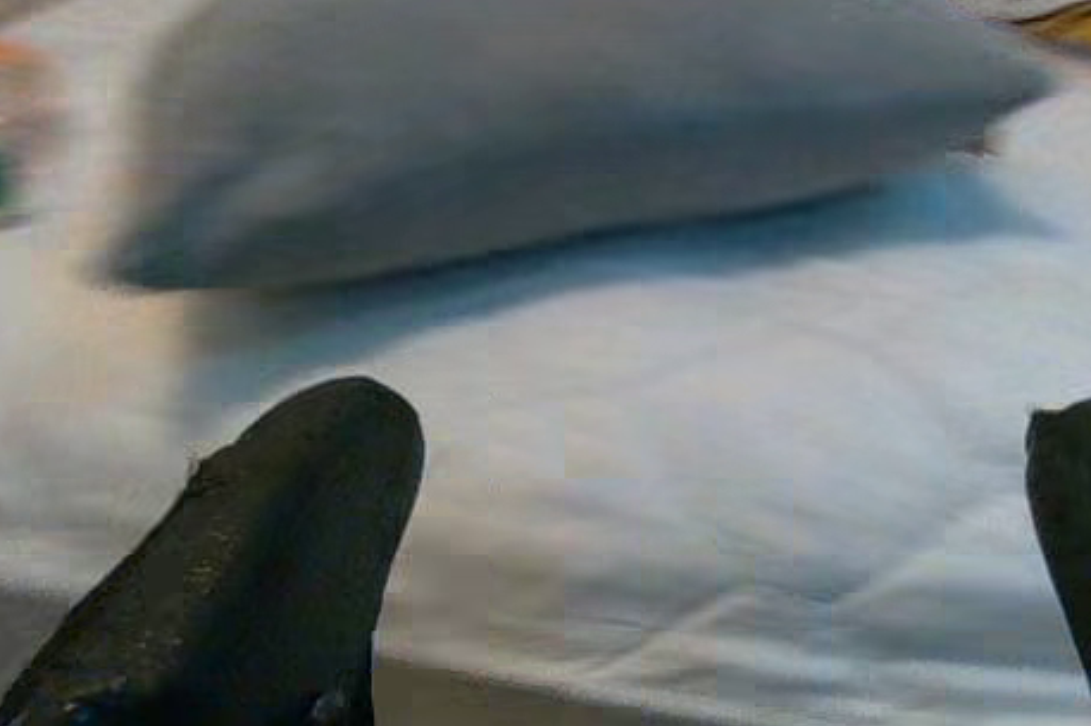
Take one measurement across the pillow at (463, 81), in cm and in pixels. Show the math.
Physical size ~ 32.6 cm
Edges: (139, 136), (945, 0)
Size in pixels = sqrt((945 - 139)**2 + (136 - 0)**2) = 817 px
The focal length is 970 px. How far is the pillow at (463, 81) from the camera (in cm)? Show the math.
Depth = focal length * physical size / size in pixels = 970 * 32.6 / 817 = 38.7 cm
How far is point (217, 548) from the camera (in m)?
0.067
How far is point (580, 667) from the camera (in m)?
0.368
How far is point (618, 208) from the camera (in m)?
0.418
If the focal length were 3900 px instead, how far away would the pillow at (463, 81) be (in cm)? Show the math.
Depth = focal length * physical size / size in pixels = 3900 * 32.6 / 817 = 155.6 cm
